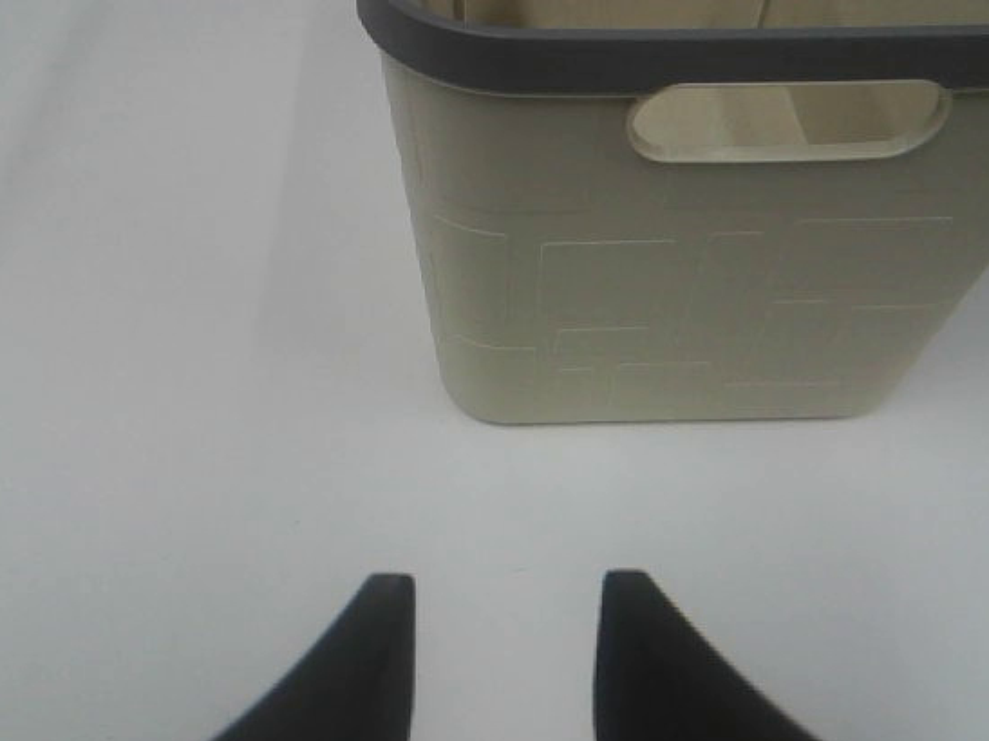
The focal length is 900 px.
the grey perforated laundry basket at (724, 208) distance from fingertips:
21.6 centimetres.
